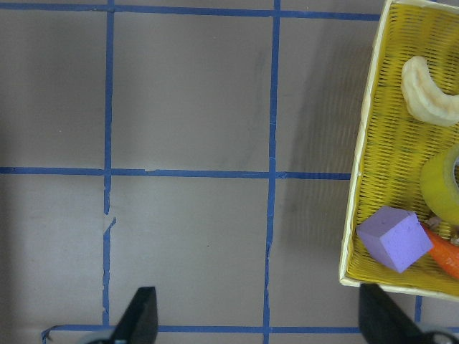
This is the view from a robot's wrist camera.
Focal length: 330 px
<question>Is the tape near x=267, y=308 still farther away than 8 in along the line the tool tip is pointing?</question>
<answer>Yes</answer>
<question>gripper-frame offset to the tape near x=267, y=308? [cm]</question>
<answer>Shift 4.2 cm to the right, 18.5 cm down and 33.7 cm forward.</answer>
